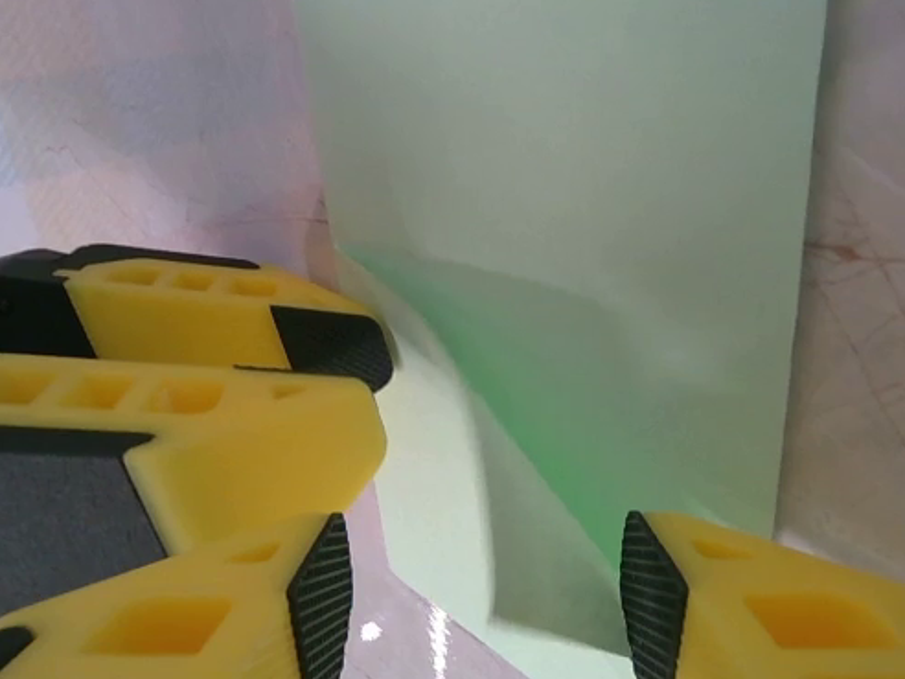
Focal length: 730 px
> Which horizontal and vertical shift centers the end effector on the pale green paper sheet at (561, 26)? (Unit: inches) Return JSON. Use signs: + is right and up.
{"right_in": 0.4, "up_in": 2.4}
> I need the approach-axis distance from the fingertips to the pale green paper sheet. (Unit: inches) Return JSON.
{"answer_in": 1.1}
